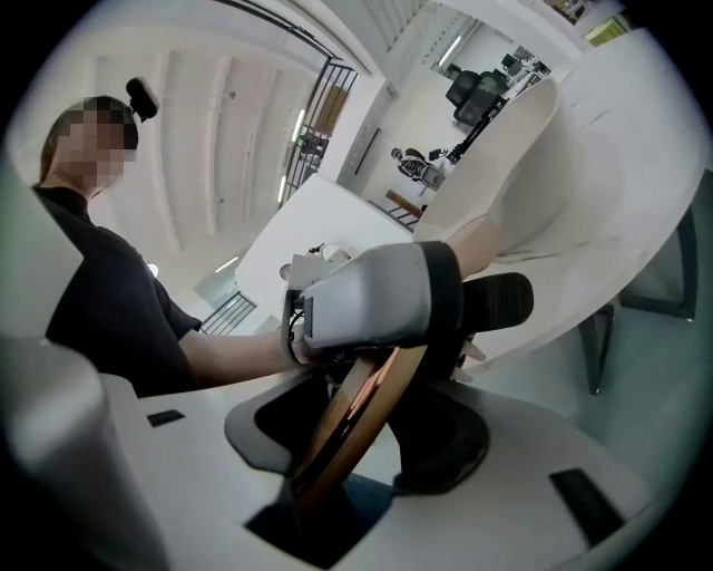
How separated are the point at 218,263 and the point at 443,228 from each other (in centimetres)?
669.7

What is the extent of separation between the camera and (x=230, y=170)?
12.764ft

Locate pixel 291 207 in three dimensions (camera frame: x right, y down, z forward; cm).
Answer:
(-94.0, -113.7, 218.9)

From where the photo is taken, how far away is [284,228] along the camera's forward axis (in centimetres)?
244.8

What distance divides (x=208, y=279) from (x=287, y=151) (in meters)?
5.29

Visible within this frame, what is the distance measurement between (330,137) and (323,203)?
2.00 meters

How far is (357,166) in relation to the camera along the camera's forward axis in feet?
10.95

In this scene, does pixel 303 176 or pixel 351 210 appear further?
pixel 303 176

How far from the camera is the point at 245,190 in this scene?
16.240ft

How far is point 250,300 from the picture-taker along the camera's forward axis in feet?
14.72

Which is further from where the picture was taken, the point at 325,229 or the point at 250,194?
the point at 250,194

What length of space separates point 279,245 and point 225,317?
10.218ft

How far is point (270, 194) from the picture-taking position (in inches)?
242.42

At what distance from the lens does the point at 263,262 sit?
316.2cm

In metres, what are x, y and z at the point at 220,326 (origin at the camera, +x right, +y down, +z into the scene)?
(-3.748, 1.056, 3.809)

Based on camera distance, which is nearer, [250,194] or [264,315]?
[264,315]

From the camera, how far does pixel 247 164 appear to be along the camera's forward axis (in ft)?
14.08
